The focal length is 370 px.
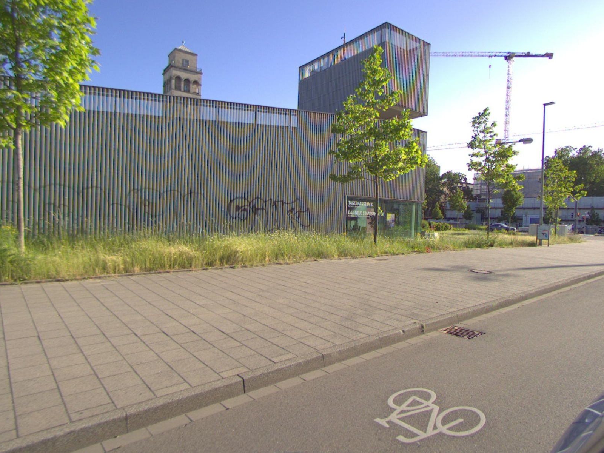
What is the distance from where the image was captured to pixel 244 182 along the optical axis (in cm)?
1817

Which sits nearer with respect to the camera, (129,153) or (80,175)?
(80,175)

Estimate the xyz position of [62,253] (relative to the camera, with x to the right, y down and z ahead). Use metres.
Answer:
(-5.03, 0.54, 7.79)

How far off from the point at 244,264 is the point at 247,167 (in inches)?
372

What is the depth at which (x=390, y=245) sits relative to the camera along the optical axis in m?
15.9

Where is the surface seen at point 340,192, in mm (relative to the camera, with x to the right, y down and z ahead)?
(2235, -1928, 21904)

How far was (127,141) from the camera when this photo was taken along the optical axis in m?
14.9

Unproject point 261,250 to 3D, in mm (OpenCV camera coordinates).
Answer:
(-1119, 632, 10335)

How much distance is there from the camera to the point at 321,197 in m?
21.0

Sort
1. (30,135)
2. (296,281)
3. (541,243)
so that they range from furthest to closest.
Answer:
(541,243), (30,135), (296,281)

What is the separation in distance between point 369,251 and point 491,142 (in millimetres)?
13956

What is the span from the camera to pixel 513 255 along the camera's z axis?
15.0 meters

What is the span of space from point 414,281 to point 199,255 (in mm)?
5131

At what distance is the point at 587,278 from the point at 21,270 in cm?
1392

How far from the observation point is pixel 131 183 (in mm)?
15124

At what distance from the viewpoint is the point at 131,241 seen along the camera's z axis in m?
9.50

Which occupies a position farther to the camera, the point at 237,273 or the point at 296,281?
the point at 237,273

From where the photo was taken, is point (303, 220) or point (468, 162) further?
point (468, 162)

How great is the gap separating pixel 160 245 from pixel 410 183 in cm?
2025

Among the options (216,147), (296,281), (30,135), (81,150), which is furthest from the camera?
(216,147)

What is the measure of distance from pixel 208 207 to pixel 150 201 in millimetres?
2584

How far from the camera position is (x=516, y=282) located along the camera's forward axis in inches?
359

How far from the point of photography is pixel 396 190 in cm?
2482
